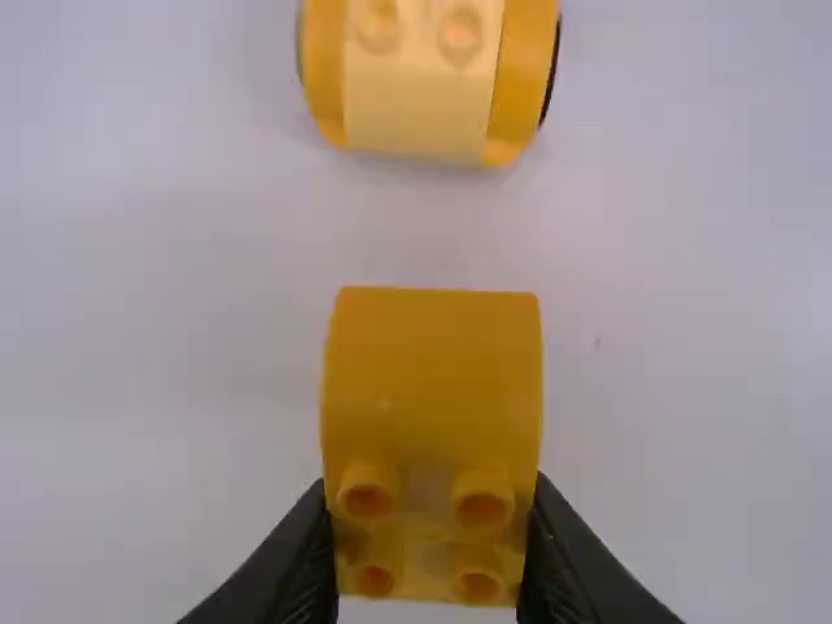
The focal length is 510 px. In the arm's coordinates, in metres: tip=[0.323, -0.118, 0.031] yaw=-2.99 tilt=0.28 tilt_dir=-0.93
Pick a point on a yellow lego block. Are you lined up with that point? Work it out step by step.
Yellow lego block: pixel (432, 395)
Spot straight below the gripper: (429, 501)
Error right in the picture ~ 0.002 m
Error up in the picture ~ 0.029 m
Picture right, in the arm's axes = (cos(yaw), sin(yaw)) = (cos(-2.99), sin(-2.99)) = (-0.989, -0.151)
Picture up, in the arm's axes = (-sin(yaw), cos(yaw)) = (0.151, -0.989)
Move = error right * picture right + error up * picture up = 0.002 * (-0.989, -0.151) + 0.029 * (0.151, -0.989) = (0.002, -0.029) m
Goal = tip + move = (0.323, -0.118) + (0.002, -0.029) = (0.325, -0.147) m
Distance to move = sqrt(0.002**2 + (-0.029)**2) = 0.029 m
Lined up (within 0.02 m)? 0.029 >= 0.02, so no
